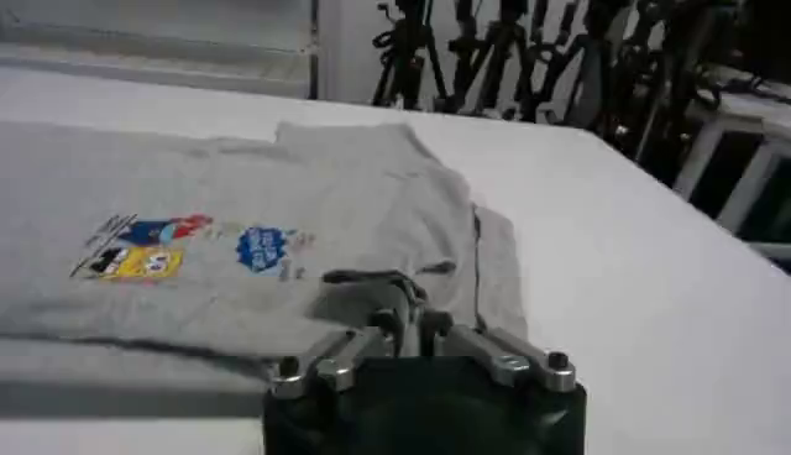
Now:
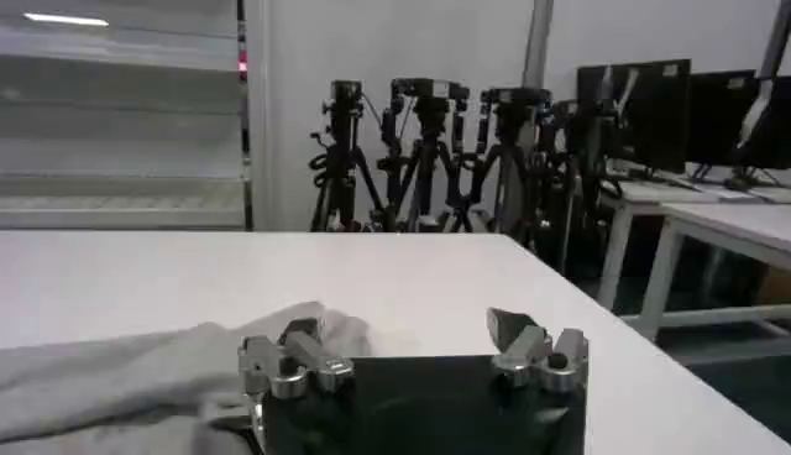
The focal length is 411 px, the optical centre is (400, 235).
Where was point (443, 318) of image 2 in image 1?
[524, 200]
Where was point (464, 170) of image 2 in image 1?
[539, 62]
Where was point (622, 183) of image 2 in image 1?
[722, 93]
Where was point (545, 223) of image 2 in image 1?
[622, 129]
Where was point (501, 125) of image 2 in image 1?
[593, 9]
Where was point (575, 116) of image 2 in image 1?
[684, 7]
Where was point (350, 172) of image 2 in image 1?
[418, 52]
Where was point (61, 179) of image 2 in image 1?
[127, 37]
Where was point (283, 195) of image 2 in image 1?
[343, 75]
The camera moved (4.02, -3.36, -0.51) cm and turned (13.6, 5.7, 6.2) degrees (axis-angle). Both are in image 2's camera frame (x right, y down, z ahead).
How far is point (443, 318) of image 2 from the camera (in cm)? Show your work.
Same point in image 1: (524, 200)
Lens distortion: small
Without the rotation = (524, 200) rotated by (-13.6, -5.7, -6.2) degrees = (482, 287)
Disparity in x = 482 − 443 = 39 px
Pixels from centre = 482 − 400 = 82 px
Depth = (focal length × move right − pixels from centre × move ahead) / disparity = (411 × 4.02 − 82 × (-0.51)) / 39 = (1652.22 − (-41.82)) / 39 = 1694.04 / 39 = 43.4 cm
